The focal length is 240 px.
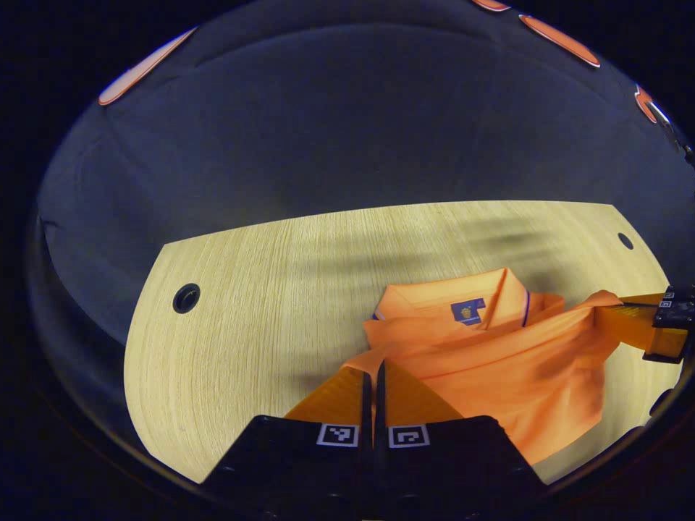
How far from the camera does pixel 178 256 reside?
0.361m

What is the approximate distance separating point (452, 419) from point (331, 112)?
317 millimetres

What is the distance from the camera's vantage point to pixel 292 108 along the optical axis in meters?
0.209

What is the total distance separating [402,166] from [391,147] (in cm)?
3.7

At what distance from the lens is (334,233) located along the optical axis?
0.330 meters

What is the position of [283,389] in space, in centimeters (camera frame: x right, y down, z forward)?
(-6.8, 14.4, 19.2)

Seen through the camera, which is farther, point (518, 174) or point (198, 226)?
point (198, 226)

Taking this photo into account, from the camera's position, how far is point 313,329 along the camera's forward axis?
23.5cm

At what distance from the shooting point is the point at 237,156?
260mm

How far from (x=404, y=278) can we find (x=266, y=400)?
0.217 meters

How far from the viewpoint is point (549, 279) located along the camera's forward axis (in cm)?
22.2

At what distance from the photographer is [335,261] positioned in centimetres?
29.5

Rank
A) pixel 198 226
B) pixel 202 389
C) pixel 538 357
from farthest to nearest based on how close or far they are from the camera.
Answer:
1. pixel 198 226
2. pixel 202 389
3. pixel 538 357

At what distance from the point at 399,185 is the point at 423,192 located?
0.043m

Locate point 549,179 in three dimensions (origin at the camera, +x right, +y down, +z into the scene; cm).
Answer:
(35.3, -17.1, 27.0)

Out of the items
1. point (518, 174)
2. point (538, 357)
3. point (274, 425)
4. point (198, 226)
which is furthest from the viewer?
point (198, 226)

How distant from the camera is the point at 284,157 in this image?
27.0 centimetres

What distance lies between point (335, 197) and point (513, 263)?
275mm

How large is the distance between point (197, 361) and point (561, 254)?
544 millimetres

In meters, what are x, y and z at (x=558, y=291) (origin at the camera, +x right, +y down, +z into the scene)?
(0.273, 0.046, 0.206)

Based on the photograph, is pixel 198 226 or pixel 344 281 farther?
pixel 198 226

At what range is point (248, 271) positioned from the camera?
308mm
